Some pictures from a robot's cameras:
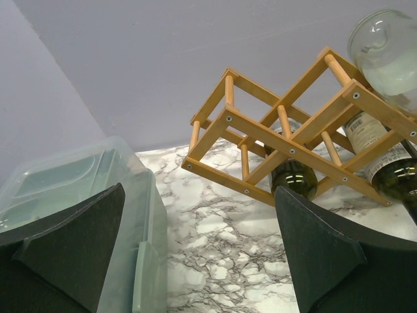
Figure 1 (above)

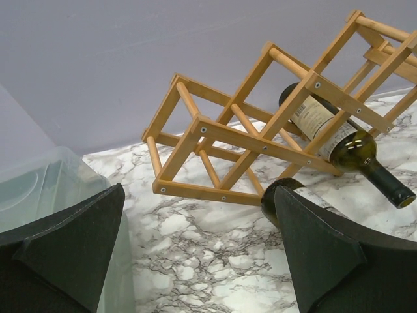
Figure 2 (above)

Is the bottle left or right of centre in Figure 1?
Right.
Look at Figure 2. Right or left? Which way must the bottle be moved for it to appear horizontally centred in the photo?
Left.
